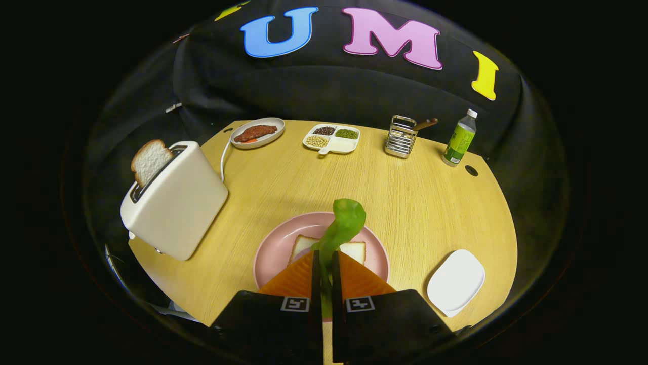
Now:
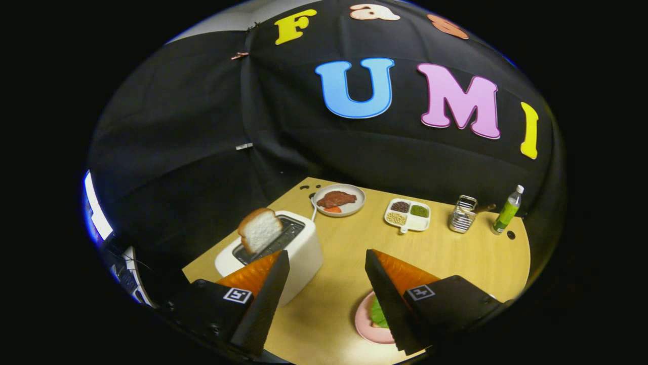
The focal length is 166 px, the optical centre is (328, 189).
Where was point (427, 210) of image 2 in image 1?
[356, 133]
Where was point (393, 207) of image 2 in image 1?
[315, 131]
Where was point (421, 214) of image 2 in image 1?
[348, 136]
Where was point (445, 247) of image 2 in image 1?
[380, 172]
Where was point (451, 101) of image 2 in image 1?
[378, 34]
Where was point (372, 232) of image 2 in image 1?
[287, 158]
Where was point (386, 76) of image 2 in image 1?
[307, 19]
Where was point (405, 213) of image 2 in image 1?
[328, 136]
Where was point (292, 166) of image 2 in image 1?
[221, 115]
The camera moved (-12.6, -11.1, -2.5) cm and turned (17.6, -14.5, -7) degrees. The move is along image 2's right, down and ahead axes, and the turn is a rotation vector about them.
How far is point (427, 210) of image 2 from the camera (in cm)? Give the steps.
In image 1: (356, 133)
Lens distortion: too large to triangulate
Depth by eye ≈ 51.4 cm
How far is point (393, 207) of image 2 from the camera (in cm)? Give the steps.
In image 1: (315, 131)
Lens distortion: too large to triangulate
Depth by eye ≈ 55.9 cm
